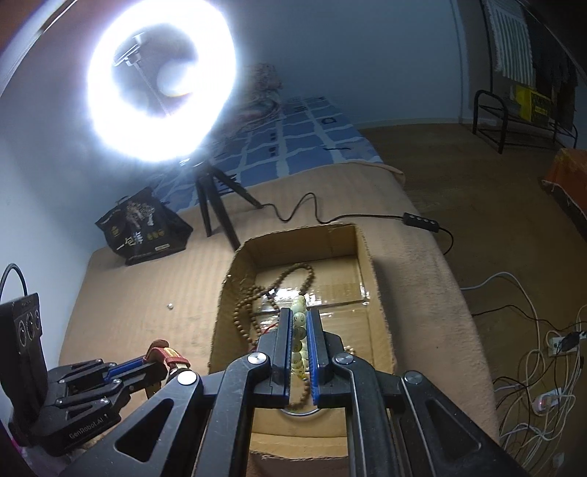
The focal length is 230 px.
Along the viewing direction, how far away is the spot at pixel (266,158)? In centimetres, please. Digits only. 68.0
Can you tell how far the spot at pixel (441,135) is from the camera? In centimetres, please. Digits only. 116.9
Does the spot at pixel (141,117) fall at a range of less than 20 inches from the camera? Yes
